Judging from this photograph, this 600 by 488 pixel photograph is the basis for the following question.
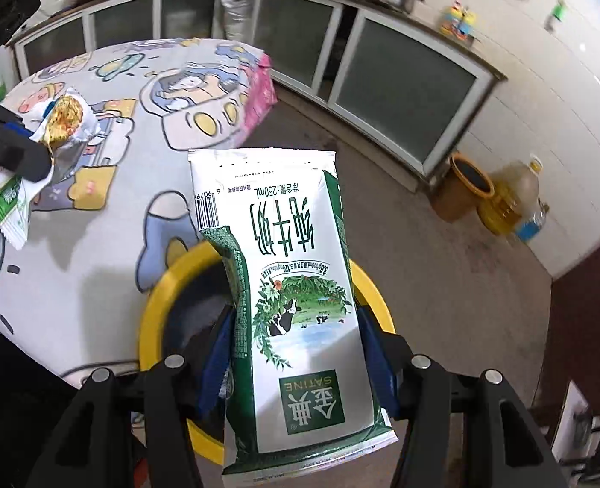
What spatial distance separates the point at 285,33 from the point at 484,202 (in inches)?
58.01

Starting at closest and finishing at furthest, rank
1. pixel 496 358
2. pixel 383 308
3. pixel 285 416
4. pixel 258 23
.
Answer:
1. pixel 285 416
2. pixel 383 308
3. pixel 496 358
4. pixel 258 23

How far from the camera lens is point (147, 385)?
2.35 inches

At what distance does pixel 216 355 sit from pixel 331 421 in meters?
0.06

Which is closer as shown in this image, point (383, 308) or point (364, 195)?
point (383, 308)

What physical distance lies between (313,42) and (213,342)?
4.747 ft

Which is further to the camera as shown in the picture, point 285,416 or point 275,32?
point 275,32

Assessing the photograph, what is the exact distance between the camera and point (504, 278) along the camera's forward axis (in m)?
1.06

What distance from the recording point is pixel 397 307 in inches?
33.65

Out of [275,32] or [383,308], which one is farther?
[275,32]

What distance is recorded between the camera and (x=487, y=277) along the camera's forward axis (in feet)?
3.39

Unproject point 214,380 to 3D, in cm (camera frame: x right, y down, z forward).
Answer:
(-2.9, 4.7, 7.9)

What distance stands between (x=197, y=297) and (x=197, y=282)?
0.058 feet

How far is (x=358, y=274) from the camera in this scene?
12.07 inches

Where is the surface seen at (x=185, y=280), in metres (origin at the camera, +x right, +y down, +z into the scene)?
(-0.126, 0.041, 0.270)

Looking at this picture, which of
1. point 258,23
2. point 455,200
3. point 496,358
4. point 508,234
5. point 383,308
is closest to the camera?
point 383,308

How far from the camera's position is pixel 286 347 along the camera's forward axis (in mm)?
105

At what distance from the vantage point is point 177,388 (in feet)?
0.21

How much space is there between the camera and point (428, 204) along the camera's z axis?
120.0 centimetres

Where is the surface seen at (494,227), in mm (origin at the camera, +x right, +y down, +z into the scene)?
(1118, -96, 1201)

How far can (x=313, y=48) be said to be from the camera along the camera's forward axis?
107.8 centimetres

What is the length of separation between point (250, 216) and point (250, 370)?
0.07m

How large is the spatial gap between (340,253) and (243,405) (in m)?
0.08
